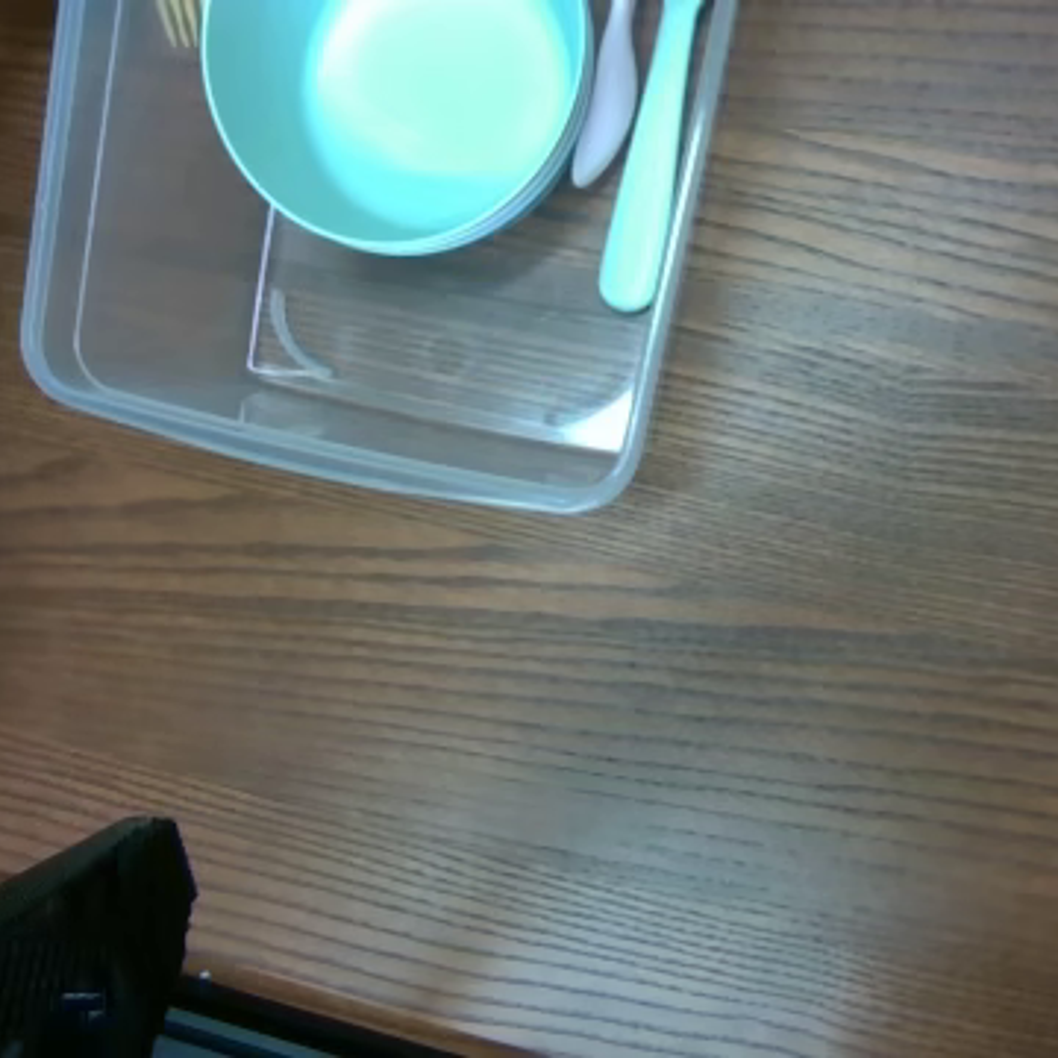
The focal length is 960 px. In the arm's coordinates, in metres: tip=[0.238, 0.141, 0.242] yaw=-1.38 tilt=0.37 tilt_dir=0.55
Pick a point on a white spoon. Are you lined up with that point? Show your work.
White spoon: pixel (612, 101)
Spot straight below the gripper: (723, 562)
Offset right in the image ≈ -0.041 m
Offset up in the image ≈ 0.161 m
Image right, in the arm's axes = (cos(yaw), sin(yaw)) = (cos(-1.38), sin(-1.38)) = (0.190, -0.982)
Image up, in the arm's axes = (-sin(yaw), cos(yaw)) = (0.982, 0.190)
Move = offset right × image right + offset up × image up = -0.041 × (0.190, -0.982) + 0.161 × (0.982, 0.190) = (0.150, 0.071) m
Target = tip + move = (0.238, 0.141) + (0.150, 0.071) = (0.388, 0.212) m
Distance to move = √(0.150² + 0.071²) = 0.166 m
Lined up (within 0.02 m)? 0.166 ≥ 0.02, so no
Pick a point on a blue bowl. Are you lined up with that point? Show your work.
Blue bowl: pixel (395, 104)
Spot straight below the gripper: (723, 562)
Offset right in the image ≈ -0.118 m
Offset up in the image ≈ 0.160 m
Image right, in the arm's axes = (cos(yaw), sin(yaw)) = (cos(-1.38), sin(-1.38)) = (0.190, -0.982)
Image up, in the arm's axes = (-sin(yaw), cos(yaw)) = (0.982, 0.190)
Move = offset right × image right + offset up × image up = -0.118 × (0.190, -0.982) + 0.160 × (0.982, 0.190) = (0.135, 0.146) m
Target = tip + move = (0.238, 0.141) + (0.135, 0.146) = (0.373, 0.287) m
Distance to move = √(0.135² + 0.146²) = 0.199 m
Lined up (within 0.02 m)? 0.199 ≥ 0.02, so no
